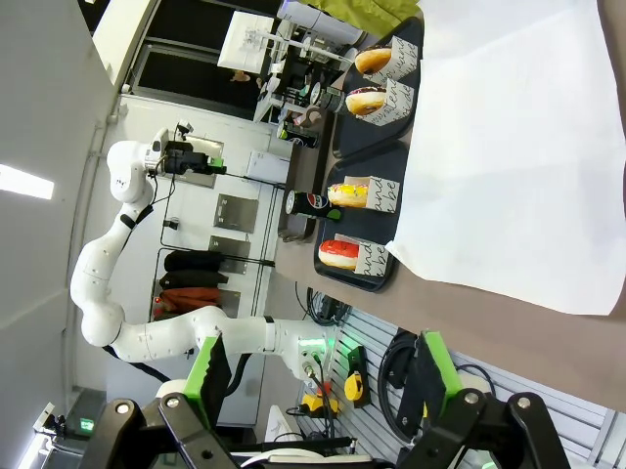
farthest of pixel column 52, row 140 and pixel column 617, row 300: pixel column 52, row 140
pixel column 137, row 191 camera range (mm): 879
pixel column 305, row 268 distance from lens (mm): 915
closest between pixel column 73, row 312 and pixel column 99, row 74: pixel column 99, row 74
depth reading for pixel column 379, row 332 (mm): 825
